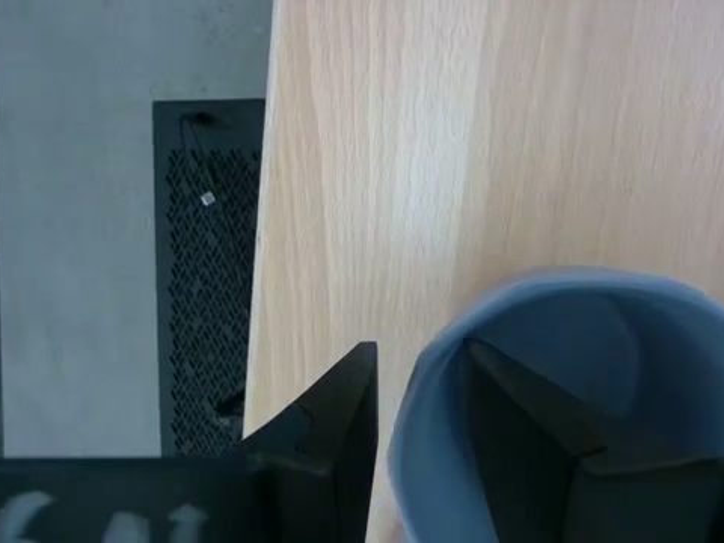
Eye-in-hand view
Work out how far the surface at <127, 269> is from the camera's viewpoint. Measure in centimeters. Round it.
I'd estimate 145 cm.

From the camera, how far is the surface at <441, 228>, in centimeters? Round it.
I'd estimate 20 cm.

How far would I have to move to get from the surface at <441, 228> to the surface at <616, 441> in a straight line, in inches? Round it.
Estimated: 6 in.

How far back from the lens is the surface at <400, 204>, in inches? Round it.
Depth: 8 in.

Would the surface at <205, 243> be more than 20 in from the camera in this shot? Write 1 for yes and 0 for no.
1

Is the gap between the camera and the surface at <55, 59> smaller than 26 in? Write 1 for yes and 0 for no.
0

